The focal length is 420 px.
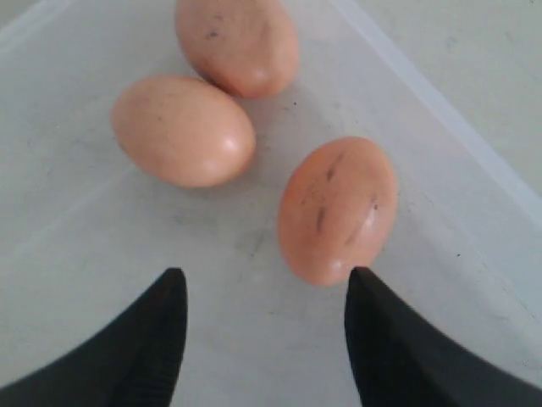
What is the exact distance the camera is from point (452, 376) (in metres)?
0.070

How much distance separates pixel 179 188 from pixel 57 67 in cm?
8.7

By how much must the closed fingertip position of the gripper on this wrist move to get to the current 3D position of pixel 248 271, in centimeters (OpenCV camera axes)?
(-0.9, 0.6, 6.6)

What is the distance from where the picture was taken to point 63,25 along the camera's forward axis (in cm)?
21.0

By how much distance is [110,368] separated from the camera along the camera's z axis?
0.232ft

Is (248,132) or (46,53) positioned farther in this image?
(46,53)

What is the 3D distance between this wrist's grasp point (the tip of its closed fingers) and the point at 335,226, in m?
0.035

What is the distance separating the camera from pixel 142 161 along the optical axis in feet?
0.497

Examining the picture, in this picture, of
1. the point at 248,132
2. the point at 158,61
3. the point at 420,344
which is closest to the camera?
the point at 420,344

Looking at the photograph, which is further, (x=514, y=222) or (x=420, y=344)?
(x=514, y=222)

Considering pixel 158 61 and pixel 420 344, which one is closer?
pixel 420 344

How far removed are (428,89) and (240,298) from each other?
0.126 meters

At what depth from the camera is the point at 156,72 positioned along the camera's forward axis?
20.3 cm

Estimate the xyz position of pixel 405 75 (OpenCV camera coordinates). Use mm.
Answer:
(62, -51, 192)

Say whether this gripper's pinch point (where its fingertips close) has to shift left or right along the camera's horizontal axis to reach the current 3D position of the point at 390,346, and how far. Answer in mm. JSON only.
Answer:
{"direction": "right", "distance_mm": 25}

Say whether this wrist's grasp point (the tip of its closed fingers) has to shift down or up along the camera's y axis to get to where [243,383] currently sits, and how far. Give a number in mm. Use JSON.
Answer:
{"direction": "down", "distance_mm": 52}

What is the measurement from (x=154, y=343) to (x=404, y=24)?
0.175 meters

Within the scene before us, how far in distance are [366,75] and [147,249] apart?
12.8cm

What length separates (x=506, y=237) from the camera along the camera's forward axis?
0.178 m

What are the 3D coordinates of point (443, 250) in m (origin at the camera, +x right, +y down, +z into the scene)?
(0.074, 0.028, 0.180)

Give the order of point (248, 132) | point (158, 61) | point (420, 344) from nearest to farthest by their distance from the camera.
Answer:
point (420, 344) < point (248, 132) < point (158, 61)

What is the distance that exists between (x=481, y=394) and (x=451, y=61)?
0.533 ft

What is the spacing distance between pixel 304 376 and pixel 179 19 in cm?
15.4

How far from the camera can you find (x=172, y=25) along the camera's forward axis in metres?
0.206

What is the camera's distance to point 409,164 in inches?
7.31

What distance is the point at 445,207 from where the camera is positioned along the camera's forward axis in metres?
0.182

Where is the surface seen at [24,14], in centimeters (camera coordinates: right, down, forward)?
(-12.4, -8.7, 21.3)
